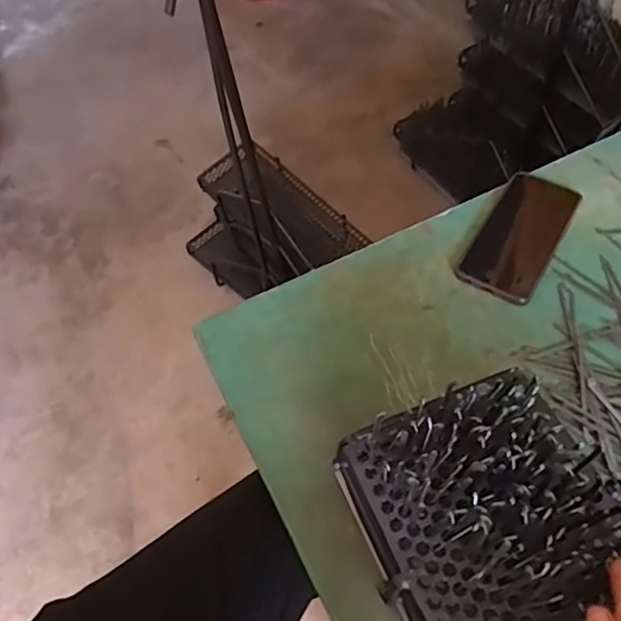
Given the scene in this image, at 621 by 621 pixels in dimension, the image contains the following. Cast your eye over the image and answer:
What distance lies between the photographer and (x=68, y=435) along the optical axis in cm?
118.2

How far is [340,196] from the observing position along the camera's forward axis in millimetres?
1580

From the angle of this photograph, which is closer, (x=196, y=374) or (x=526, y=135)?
(x=196, y=374)

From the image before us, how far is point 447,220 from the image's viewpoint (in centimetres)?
61.0

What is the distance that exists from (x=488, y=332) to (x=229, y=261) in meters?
0.822

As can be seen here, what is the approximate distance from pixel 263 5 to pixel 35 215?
3.637 feet

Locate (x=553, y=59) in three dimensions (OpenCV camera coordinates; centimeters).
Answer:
(52.8, -54.4, 123.7)

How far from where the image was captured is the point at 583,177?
0.636m

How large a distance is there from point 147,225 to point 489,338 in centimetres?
116.3

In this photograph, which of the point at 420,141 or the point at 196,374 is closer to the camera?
the point at 196,374

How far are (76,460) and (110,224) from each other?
2.104 feet

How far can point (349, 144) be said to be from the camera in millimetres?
1645

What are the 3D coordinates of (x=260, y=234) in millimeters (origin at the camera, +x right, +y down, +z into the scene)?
(-89, -135, 1010)

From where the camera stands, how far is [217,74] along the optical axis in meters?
0.722

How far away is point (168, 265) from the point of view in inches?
55.18

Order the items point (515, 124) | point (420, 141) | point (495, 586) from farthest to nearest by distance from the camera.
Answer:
point (420, 141)
point (515, 124)
point (495, 586)

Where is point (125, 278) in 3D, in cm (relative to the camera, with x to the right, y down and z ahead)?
(-46.2, -7.9, 142.0)

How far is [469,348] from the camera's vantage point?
1.722ft

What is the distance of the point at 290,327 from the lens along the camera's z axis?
1.784 feet

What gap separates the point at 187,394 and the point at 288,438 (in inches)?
29.83

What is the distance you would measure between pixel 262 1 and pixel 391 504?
206.7 cm

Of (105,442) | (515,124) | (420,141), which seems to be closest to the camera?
(105,442)

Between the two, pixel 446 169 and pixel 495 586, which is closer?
pixel 495 586
